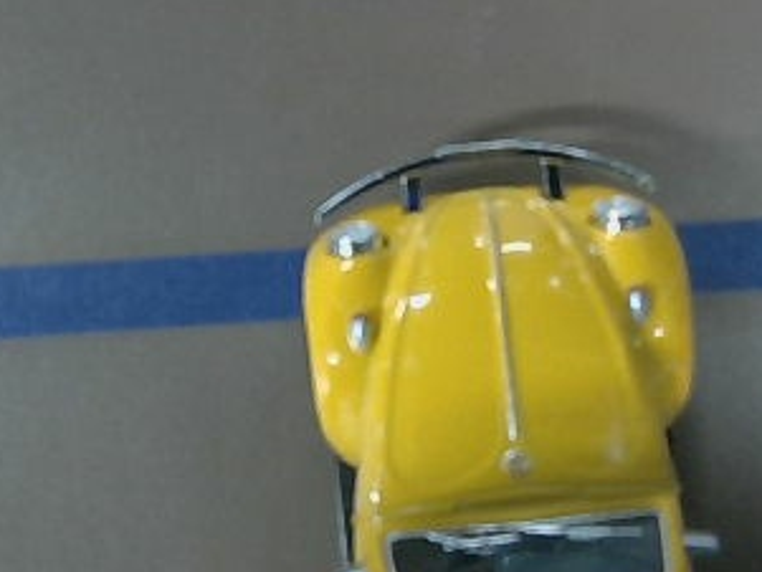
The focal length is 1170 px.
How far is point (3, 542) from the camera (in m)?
0.171
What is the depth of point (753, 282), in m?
0.169
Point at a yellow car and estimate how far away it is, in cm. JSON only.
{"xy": [497, 330], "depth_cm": 13.6}
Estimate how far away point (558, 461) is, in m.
0.131
